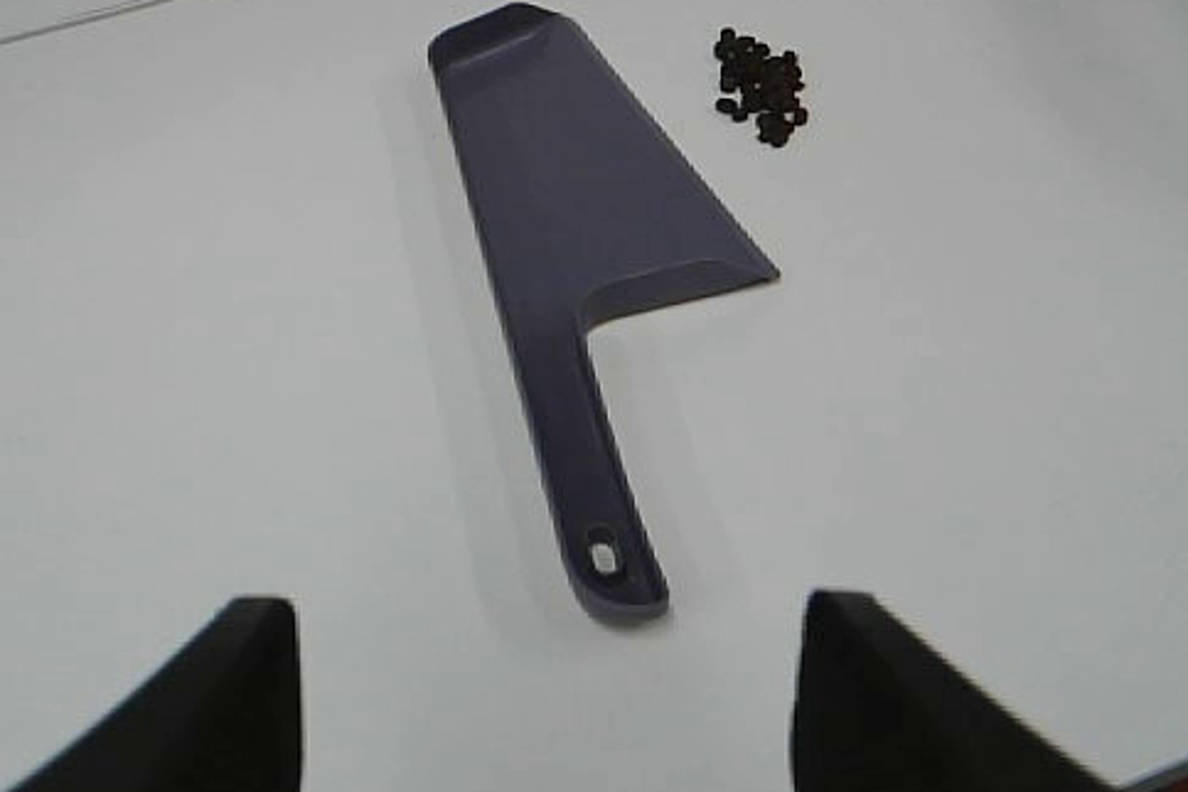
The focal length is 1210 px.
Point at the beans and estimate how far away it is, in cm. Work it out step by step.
Location: (763, 84)
Opposite edges: (718, 88), (804, 85)
Size in pixels = √((804 - 718)² + (88 - 85)²) = 86 px
True size ≈ 4.1 cm
Distance = focal length · true size / size in pixels = 1210 · 4.1 / 86 = 57.7 cm
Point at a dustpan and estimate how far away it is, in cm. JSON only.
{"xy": [586, 257], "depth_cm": 52.1}
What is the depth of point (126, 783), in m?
0.083
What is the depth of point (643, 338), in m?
0.492
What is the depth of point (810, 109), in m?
0.579
